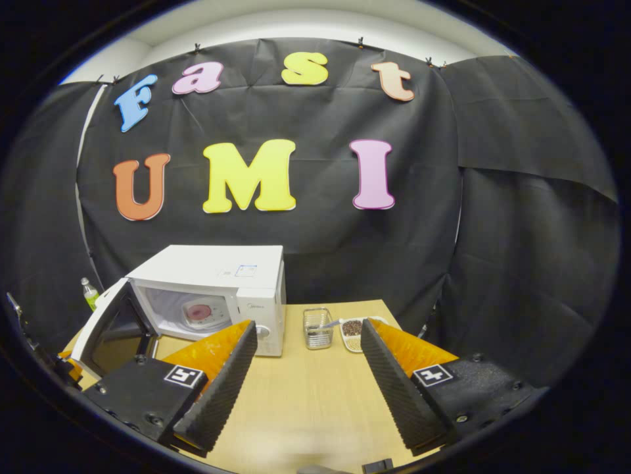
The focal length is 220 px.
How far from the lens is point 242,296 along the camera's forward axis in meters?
0.394

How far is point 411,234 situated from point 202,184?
87.7cm

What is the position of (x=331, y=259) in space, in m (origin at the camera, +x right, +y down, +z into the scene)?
(0.066, 0.100, 0.844)

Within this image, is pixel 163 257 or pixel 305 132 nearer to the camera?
pixel 163 257

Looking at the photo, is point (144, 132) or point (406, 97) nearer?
point (144, 132)

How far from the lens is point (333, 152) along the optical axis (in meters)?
0.742

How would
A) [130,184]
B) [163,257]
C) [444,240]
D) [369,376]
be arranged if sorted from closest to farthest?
[369,376] < [163,257] < [130,184] < [444,240]

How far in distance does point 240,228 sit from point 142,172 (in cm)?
53.5

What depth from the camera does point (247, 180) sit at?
0.731m

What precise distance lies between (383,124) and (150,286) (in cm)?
100.8

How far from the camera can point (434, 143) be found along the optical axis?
73.7 centimetres

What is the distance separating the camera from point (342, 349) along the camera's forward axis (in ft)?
1.687

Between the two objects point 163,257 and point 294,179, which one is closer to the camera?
point 163,257

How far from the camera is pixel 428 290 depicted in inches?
36.98

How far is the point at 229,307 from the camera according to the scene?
0.430 meters

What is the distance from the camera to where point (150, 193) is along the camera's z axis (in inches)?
26.00

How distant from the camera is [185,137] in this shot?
2.033 ft

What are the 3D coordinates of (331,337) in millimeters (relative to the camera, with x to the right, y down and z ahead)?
(50, 320, 534)

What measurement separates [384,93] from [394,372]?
1021 millimetres

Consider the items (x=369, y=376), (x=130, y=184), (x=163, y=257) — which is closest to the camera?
(x=369, y=376)

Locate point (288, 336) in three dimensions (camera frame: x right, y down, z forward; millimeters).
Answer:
(-77, 339, 565)

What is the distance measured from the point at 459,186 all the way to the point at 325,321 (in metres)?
0.872

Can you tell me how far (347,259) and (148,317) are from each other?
75.9 centimetres
